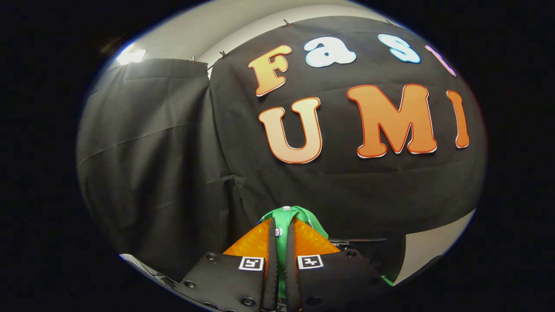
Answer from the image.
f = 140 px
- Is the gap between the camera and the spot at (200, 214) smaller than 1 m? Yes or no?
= yes
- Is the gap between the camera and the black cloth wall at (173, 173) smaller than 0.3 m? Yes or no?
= no
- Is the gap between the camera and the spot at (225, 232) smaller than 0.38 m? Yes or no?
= no
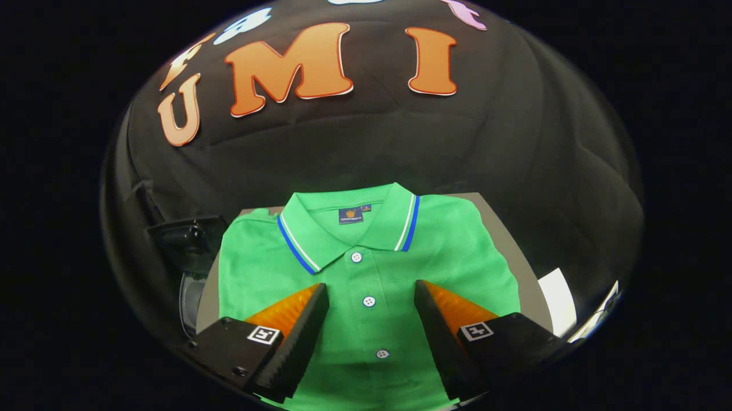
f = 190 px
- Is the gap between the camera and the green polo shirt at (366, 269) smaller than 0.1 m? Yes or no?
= no
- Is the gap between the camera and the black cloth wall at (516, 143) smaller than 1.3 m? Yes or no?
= yes
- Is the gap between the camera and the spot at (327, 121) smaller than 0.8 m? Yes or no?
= yes
